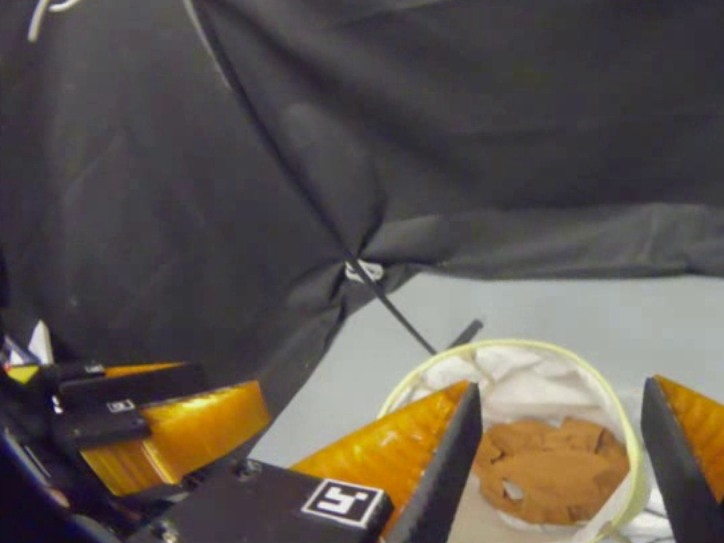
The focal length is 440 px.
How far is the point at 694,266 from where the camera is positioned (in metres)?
0.93

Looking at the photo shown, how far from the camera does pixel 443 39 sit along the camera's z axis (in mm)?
733

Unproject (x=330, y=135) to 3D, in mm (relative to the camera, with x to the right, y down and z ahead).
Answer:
(-109, -405, 1129)

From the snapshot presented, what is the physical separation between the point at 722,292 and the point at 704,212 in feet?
0.89

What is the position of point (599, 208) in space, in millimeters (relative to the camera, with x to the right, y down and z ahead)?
(642, -193, 1023)

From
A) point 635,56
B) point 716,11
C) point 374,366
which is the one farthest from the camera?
point 374,366

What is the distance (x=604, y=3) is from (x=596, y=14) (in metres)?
0.03

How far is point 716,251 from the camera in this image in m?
0.86

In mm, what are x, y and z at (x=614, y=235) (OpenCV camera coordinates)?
(704, -109, 1048)

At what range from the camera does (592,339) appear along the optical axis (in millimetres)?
1031

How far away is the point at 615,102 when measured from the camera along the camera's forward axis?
0.69 m

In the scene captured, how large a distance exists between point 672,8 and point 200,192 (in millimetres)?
1091

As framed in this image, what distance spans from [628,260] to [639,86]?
2.066 ft

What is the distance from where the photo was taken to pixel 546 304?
3.910 feet

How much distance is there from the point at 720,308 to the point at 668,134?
58.0 cm

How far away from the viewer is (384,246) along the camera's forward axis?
1509mm

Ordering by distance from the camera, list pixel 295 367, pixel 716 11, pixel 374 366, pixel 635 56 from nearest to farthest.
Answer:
1. pixel 716 11
2. pixel 635 56
3. pixel 374 366
4. pixel 295 367

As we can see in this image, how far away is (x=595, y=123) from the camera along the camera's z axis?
75.3 centimetres

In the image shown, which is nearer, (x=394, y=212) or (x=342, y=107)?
(x=342, y=107)

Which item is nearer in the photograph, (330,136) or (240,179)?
(240,179)

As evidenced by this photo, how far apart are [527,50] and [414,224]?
780mm

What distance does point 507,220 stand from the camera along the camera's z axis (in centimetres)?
123.3
